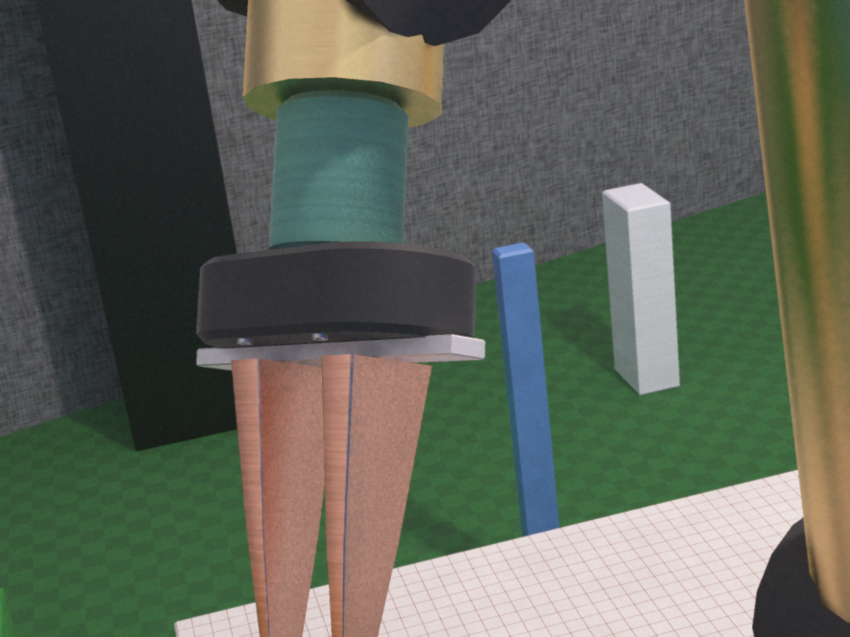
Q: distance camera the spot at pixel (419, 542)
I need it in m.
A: roughly 2.38 m
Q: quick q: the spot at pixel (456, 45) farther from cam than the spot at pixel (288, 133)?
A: yes
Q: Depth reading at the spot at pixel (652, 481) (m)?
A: roughly 2.47 m
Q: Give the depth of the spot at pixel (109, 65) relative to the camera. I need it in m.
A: roughly 2.53 m
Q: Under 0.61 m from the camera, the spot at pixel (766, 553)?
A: no
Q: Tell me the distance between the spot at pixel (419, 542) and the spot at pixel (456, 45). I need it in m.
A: roughly 1.26 m
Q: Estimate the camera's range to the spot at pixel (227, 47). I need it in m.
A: roughly 2.92 m
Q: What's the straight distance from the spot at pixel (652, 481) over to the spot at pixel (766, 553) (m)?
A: roughly 1.53 m
